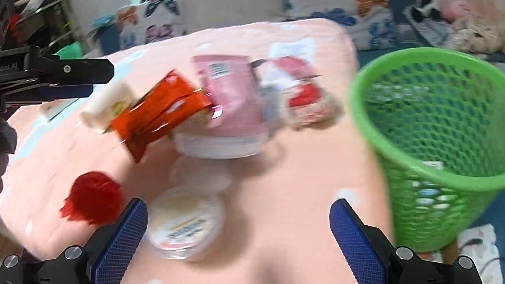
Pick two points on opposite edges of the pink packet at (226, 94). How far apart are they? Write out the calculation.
Physical size ≈ 5.4 cm
Edge pixels: (209, 99), (257, 87)
Size in the image = √((257 - 209)² + (99 - 87)²) = 49 px
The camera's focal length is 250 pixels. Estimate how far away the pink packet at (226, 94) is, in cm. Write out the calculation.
Depth = focal length × physical size / size in the image = 250 × 5.4 / 49 = 27.6 cm
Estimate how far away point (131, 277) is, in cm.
17.6
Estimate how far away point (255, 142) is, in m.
0.23
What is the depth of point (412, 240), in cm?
27.2
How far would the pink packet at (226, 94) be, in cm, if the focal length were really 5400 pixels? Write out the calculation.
Depth = focal length × physical size / size in the image = 5400 × 5.4 / 49 = 595.1 cm
